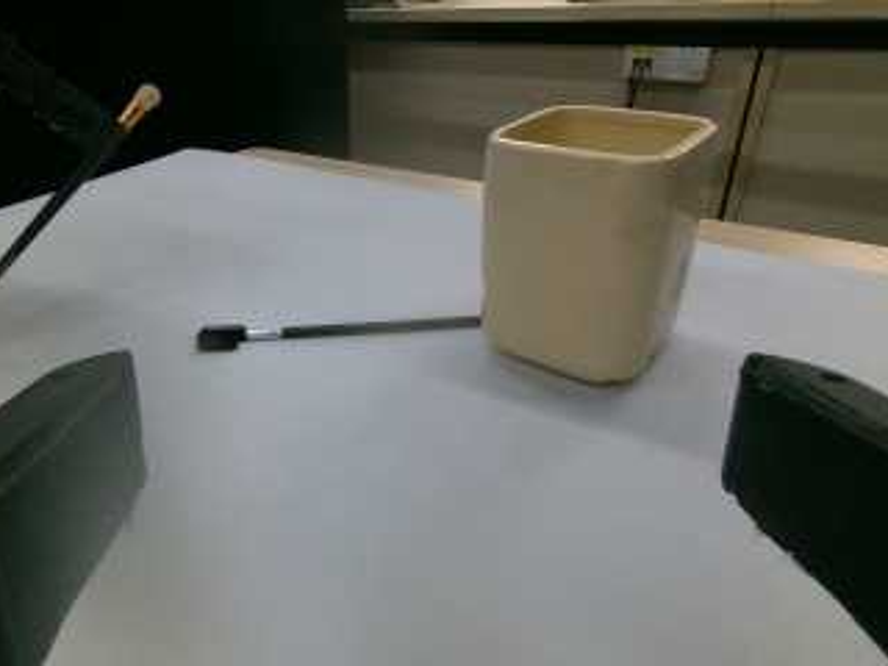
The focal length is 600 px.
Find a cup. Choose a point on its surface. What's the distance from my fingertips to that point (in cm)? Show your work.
Where the fingertips would meet: pixel (424, 366), depth ~ 11.2 cm
Cup: pixel (595, 170), depth ~ 23.3 cm
Ahead = object depth - fingertip depth = 23.3 - 11.2 = 12.1 cm
Right of the fingertips ~ 7.6 cm
Down from the fingertips ~ -6.9 cm
Distance = sqrt(ahead**2 + right**2 + down**2) = sqrt(12.1**2 + 7.6**2 + (-6.9)**2) = 15.9 cm
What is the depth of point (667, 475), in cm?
23.7
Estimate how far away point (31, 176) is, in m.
0.91
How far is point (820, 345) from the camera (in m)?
0.31
